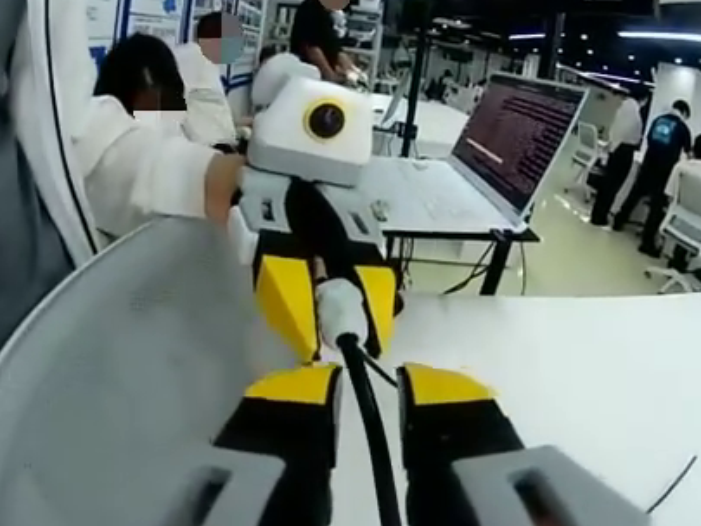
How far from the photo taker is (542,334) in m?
0.538

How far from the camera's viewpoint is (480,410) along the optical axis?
0.083 m

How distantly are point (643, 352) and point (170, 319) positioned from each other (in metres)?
0.711

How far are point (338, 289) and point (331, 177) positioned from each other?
0.291 feet

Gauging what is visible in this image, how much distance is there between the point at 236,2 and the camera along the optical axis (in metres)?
2.432

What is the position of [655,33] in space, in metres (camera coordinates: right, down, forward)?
(4.085, -2.879, 2.826)

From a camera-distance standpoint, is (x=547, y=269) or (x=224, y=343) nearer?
(x=224, y=343)

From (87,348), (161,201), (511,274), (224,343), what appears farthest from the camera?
(511,274)

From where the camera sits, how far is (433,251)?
2068 millimetres

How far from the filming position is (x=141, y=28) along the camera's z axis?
1396 mm

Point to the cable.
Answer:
(374, 464)

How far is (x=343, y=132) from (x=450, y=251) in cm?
195.1

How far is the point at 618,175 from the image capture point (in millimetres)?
2852

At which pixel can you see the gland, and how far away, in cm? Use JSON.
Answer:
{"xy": [340, 308], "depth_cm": 15.5}

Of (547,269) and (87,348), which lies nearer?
(87,348)

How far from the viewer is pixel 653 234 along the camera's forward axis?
2.533m

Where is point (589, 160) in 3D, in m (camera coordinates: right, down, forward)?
(2.868, -1.144, 3.568)

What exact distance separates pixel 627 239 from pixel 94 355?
395.9 cm

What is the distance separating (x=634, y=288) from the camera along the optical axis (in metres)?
2.085
